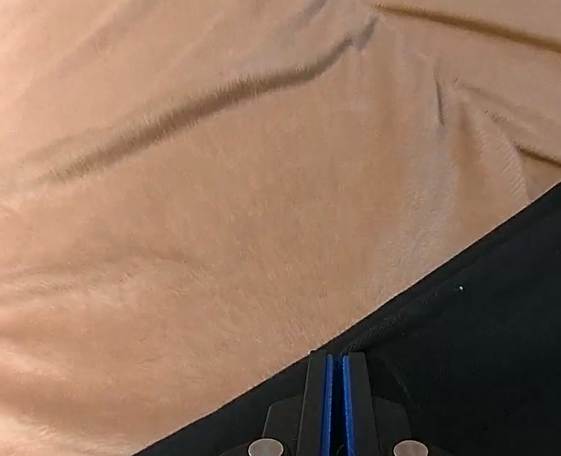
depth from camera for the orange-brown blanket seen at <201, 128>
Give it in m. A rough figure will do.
0.19 metres
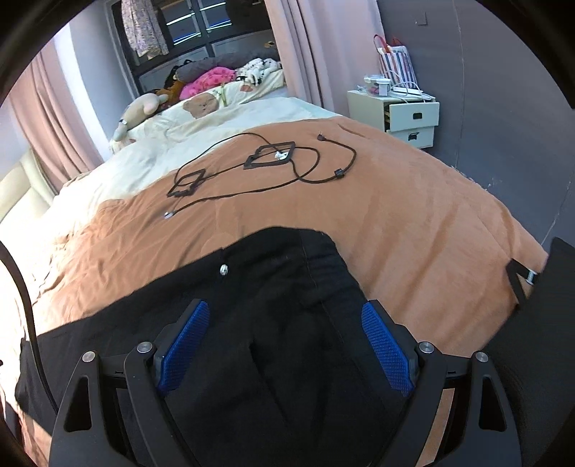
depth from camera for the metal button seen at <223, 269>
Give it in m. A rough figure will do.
0.25 metres
